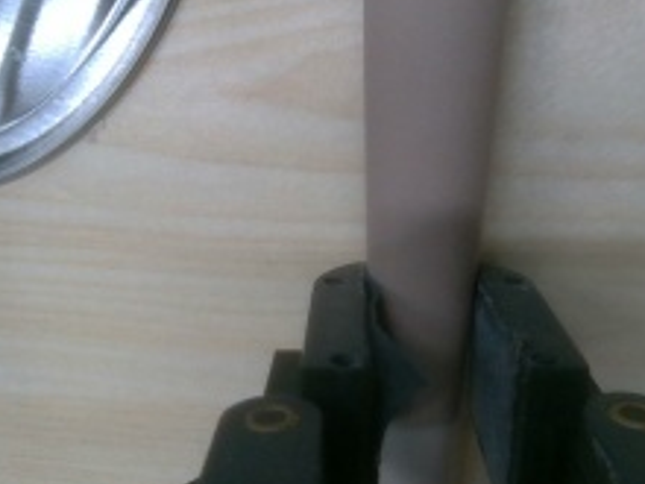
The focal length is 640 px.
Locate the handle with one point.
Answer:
(435, 110)

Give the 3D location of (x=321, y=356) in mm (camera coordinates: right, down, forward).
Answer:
(0, 14, 77)

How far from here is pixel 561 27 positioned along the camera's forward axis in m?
0.108

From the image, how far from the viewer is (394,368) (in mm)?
94

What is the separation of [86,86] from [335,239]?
2.46 inches

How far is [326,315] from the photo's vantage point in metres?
0.087

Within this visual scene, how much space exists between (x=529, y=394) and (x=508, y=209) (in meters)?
0.050

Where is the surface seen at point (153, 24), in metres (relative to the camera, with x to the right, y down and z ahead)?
(-0.034, -0.044, 0.133)

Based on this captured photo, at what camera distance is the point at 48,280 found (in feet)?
0.502

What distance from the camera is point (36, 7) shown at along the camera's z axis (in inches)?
5.50

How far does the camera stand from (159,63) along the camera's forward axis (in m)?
0.136

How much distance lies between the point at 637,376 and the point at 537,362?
0.164 ft

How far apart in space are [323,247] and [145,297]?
4.5 cm

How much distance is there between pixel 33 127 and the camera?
145 millimetres

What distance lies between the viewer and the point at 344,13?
0.122 m

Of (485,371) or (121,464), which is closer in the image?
(485,371)

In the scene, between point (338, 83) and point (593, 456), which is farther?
point (338, 83)

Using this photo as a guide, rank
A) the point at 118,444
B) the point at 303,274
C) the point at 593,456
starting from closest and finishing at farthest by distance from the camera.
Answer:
the point at 593,456 → the point at 303,274 → the point at 118,444
